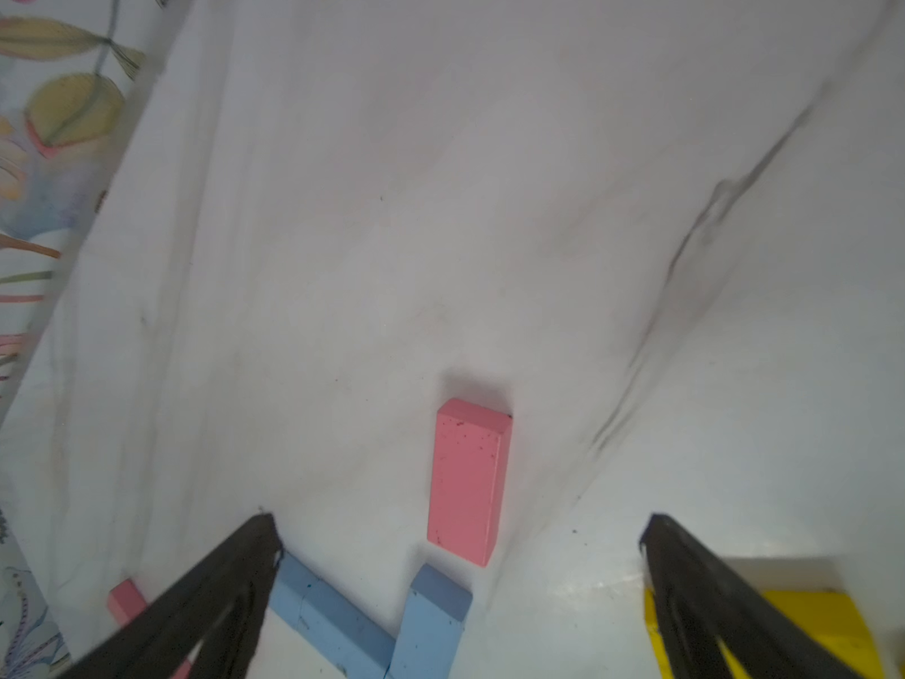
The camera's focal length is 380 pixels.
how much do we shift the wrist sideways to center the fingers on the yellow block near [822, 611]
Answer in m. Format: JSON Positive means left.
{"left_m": -0.113}
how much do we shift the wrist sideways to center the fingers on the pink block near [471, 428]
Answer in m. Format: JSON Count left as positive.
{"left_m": -0.005}
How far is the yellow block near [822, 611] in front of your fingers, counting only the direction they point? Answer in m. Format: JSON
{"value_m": 0.007}
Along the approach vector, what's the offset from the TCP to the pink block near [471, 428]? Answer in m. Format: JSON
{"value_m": 0.057}
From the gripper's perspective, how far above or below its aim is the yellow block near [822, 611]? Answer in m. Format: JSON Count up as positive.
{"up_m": -0.039}
